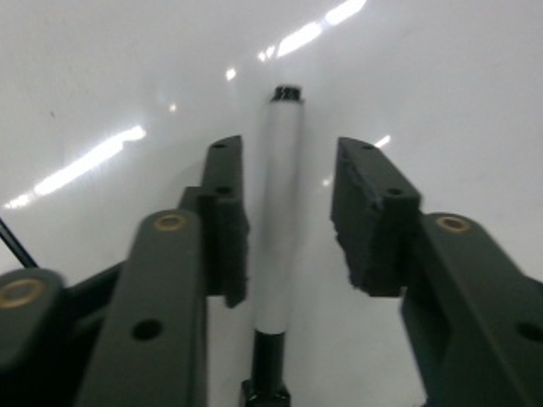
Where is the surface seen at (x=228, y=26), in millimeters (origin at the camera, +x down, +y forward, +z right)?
(-55, 113, -13)

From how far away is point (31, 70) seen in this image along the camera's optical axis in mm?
101

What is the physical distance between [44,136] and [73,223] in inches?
1.02

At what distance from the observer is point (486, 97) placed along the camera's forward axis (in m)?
0.14

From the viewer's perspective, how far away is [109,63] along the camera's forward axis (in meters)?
0.11

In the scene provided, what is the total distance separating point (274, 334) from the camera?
0.396 ft

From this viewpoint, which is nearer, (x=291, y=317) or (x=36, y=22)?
(x=36, y=22)

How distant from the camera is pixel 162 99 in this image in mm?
111

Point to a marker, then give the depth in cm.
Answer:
[277, 229], 11.3 cm

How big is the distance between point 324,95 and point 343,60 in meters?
0.01

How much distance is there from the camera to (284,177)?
112 mm

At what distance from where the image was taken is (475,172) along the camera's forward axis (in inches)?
5.47

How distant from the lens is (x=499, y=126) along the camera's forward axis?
140 mm

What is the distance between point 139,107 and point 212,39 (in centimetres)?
3.1

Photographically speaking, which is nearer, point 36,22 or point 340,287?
point 36,22

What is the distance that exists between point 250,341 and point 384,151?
0.08 m

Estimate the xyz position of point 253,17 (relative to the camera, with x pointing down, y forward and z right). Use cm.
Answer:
(-5.8, 11.5, -0.6)
